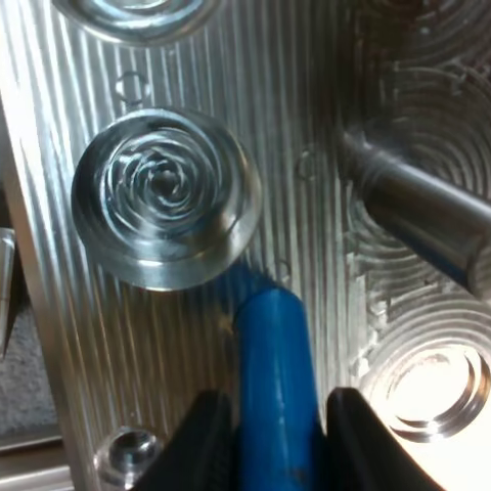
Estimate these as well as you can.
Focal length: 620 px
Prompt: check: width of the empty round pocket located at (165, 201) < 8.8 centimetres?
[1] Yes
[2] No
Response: [1]

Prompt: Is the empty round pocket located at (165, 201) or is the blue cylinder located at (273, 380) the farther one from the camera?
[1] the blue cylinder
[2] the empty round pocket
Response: [2]

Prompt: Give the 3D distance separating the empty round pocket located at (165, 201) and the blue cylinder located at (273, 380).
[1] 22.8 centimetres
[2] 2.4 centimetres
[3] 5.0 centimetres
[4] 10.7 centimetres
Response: [3]

